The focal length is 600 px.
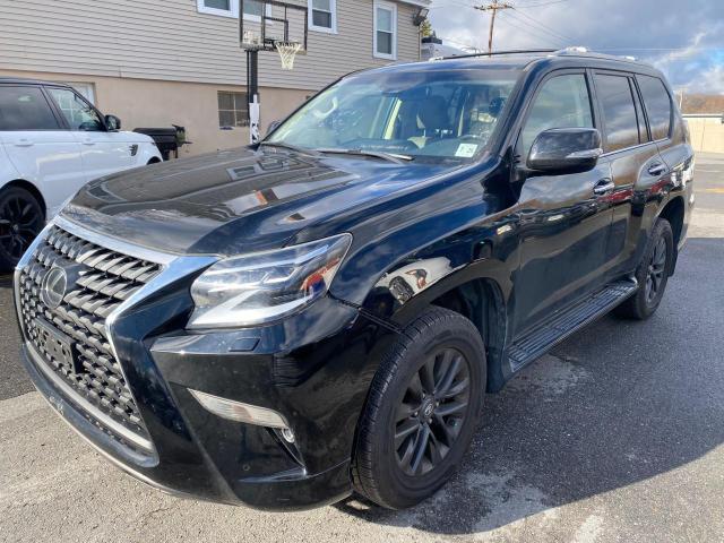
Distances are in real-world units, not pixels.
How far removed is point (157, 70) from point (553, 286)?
11498 millimetres

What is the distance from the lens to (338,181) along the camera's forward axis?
8.66 ft

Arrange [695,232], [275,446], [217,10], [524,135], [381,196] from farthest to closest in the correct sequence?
[217,10] → [695,232] → [524,135] → [381,196] → [275,446]

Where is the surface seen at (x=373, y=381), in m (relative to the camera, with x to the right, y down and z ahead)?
(0.04, 0.40, 2.17)

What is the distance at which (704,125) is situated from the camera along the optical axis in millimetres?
37531

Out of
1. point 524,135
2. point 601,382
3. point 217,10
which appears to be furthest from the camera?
point 217,10

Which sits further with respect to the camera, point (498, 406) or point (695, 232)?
point (695, 232)

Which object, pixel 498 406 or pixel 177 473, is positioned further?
pixel 498 406

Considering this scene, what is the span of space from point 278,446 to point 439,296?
94cm

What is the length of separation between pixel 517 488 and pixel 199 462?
1526mm

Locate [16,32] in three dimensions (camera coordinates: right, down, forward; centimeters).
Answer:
(-600, -415, 1036)

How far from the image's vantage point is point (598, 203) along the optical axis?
11.7 ft

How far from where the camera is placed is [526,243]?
9.62 feet

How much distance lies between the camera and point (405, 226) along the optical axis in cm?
229

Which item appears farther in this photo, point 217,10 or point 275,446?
point 217,10

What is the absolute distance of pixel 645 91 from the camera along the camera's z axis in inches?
178

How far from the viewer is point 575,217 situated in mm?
3312

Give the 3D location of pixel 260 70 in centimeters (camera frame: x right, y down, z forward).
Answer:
(-248, -493, 1465)

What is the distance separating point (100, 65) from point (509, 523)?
38.7 ft

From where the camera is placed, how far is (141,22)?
12.0 m

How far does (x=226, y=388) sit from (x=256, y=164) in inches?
60.5

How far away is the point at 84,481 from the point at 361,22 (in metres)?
15.9

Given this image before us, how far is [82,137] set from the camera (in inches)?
262
